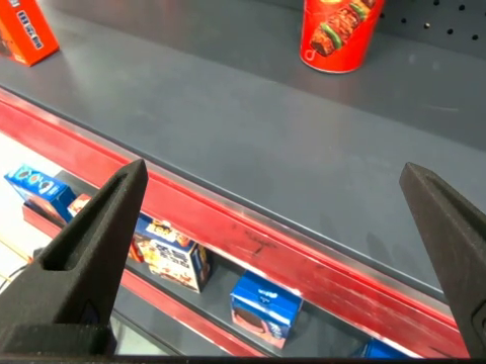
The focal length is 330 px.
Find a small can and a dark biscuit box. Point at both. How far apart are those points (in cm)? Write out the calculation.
Small can: pixel (340, 20), depth ≈ 31.4 cm
Dark biscuit box: pixel (1, 24), depth ≈ 32.1 cm
Difference across the image ≈ 33.0 cm
Depth difference = 32.1 - 31.4 = 0.7 cm
Total distance = √(difference across the image² + depth difference²) = √(33.0² + 0.7²) = 33.0 cm
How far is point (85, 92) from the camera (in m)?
0.333
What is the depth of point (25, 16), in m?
0.336
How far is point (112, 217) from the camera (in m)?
0.092
